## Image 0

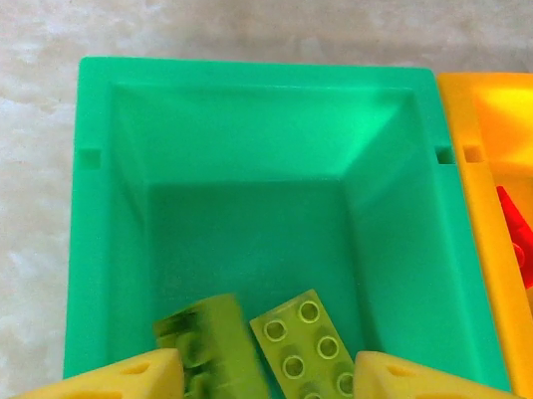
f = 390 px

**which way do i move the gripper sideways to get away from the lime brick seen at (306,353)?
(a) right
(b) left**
b

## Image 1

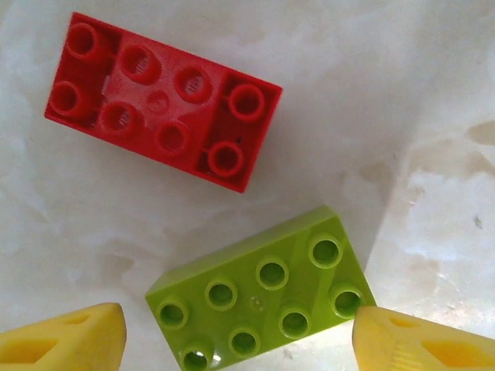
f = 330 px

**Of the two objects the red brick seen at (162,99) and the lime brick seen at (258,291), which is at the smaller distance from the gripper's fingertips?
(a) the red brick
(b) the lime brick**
b

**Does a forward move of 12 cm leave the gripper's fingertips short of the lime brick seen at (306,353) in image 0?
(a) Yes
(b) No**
b

